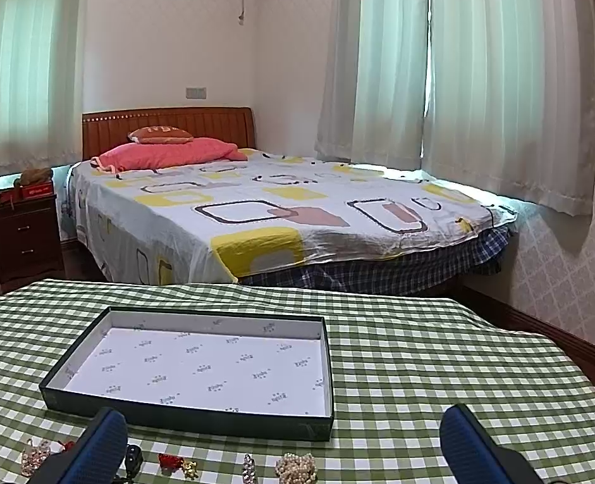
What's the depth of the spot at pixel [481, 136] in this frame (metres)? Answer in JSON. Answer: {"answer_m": 1.60}
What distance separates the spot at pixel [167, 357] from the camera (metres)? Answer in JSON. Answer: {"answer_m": 0.48}
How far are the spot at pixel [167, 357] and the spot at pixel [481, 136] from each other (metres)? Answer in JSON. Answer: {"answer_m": 1.65}
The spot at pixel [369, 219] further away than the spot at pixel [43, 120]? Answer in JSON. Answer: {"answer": false}
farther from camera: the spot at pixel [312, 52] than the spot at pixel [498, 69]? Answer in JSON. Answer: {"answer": true}
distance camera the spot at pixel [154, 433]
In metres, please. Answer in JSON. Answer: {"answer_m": 0.35}
